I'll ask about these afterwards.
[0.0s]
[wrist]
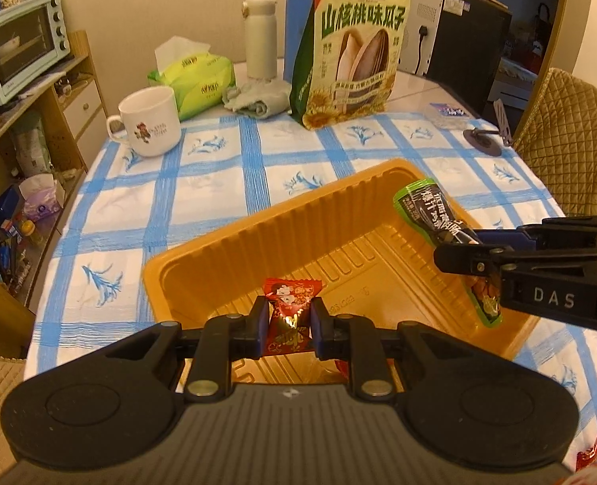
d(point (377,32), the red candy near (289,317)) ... 41.8cm
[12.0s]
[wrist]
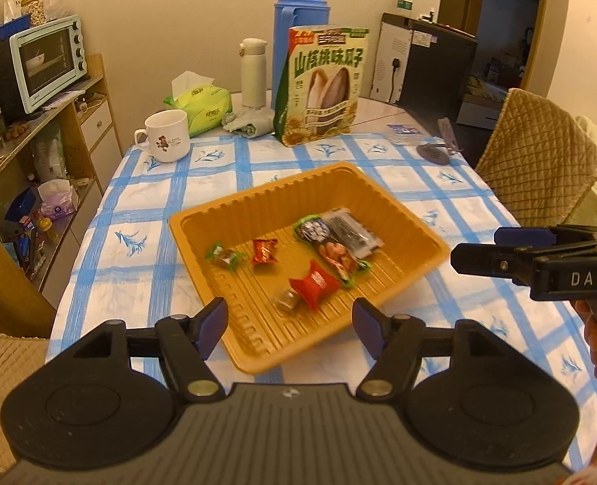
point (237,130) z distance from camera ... 60.8cm
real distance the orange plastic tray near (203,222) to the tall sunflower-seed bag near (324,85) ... 36.9cm
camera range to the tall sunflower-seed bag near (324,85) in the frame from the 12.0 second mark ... 51.9cm
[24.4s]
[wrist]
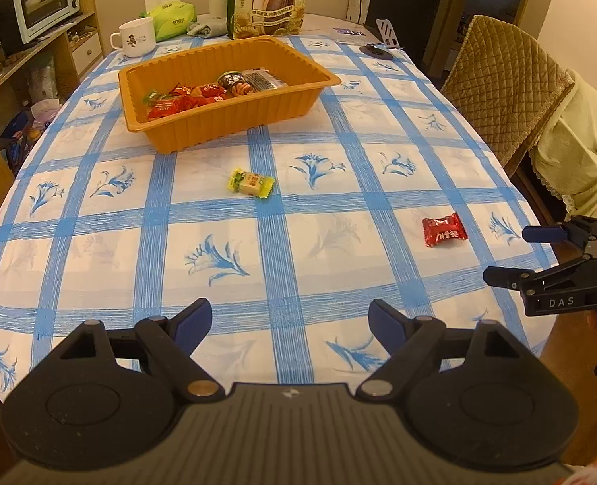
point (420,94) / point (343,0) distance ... 98.1cm
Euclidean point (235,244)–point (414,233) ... 18.7cm
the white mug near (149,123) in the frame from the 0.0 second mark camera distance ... 33.6cm
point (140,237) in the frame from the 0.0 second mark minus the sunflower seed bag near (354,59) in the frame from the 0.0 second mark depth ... -7.6cm
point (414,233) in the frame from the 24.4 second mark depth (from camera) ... 30.3cm
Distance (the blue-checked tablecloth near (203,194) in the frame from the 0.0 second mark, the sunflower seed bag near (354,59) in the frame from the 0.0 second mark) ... 29.0cm
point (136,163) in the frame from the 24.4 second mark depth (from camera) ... 31.8cm
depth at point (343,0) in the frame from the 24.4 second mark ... 102.9cm
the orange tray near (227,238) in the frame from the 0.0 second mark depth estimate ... 22.2cm
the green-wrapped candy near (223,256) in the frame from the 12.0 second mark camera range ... 35.7cm
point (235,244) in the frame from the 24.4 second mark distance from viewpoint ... 27.2cm
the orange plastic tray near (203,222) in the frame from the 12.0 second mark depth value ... 34.8cm
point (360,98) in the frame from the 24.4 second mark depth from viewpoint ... 45.0cm
